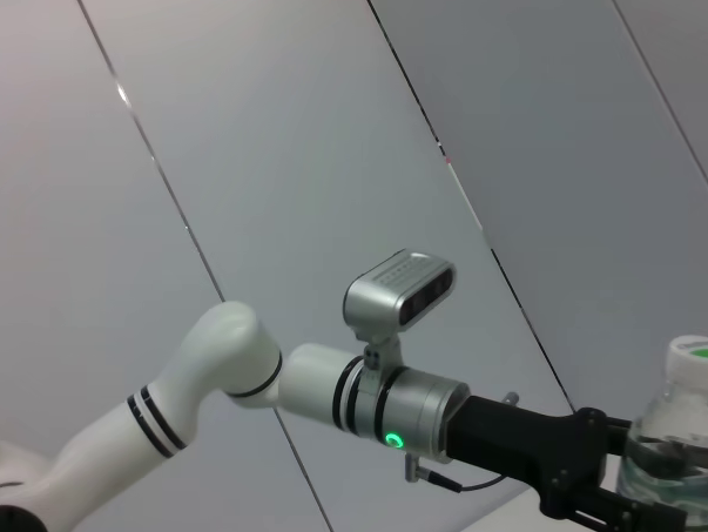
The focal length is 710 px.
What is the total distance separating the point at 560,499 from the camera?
0.46 metres

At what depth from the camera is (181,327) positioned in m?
0.93

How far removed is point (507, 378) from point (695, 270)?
1.128 feet

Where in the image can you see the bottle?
[679,458]

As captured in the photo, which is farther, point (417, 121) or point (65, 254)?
point (417, 121)

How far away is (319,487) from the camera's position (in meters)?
0.94

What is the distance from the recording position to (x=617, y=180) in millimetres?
815

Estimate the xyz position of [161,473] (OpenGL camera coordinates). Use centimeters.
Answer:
(-24.1, -26.0, -89.4)

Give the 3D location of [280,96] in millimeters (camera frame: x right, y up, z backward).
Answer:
(-106, 243, -1028)

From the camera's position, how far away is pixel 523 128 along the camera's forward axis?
92.0cm

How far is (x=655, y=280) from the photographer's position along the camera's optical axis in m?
0.82

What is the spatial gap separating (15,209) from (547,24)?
2.246ft

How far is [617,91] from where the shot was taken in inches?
30.35

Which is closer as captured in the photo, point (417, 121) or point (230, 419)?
point (230, 419)

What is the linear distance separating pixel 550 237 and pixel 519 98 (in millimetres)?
188

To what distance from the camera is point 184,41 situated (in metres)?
1.00

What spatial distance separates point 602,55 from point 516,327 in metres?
0.43
